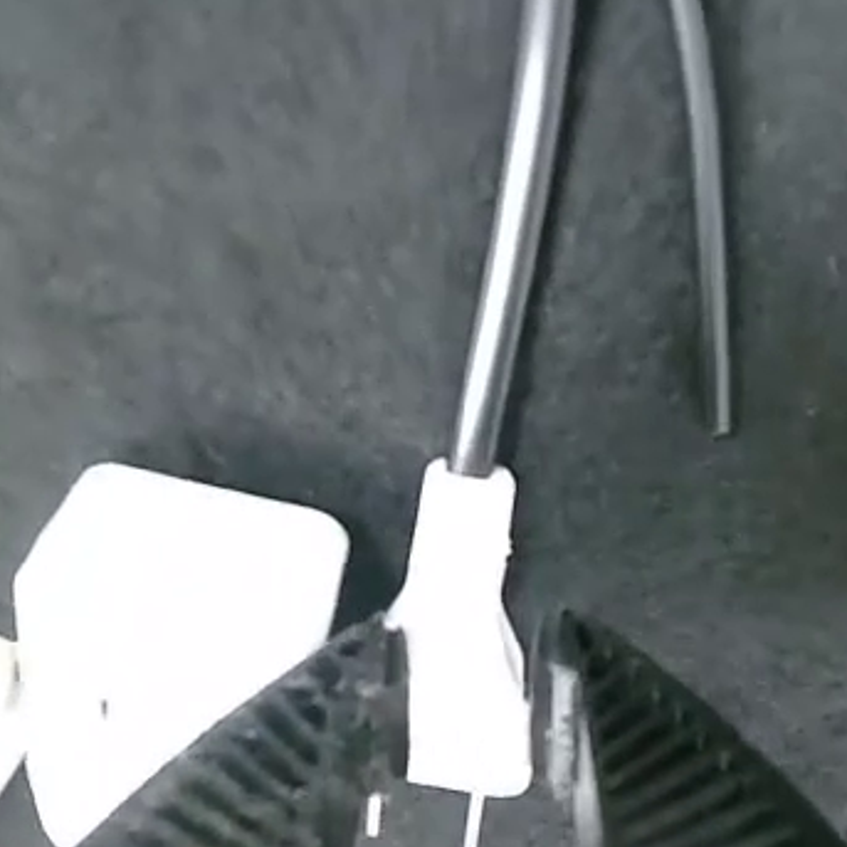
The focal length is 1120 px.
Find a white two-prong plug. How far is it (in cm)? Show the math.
Position in the image: (463, 648)
Edges: (408, 659), (519, 652)
Span in pixels = √((519 - 408)² + (659 - 652)²) = 111 px
Real span ≈ 1.3 cm
Depth = focal length × real span / span in pixels = 1120 × 1.3 / 111 = 13.1 cm
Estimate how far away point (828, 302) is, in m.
0.108
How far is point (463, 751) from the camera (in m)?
0.130
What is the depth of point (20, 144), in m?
0.103
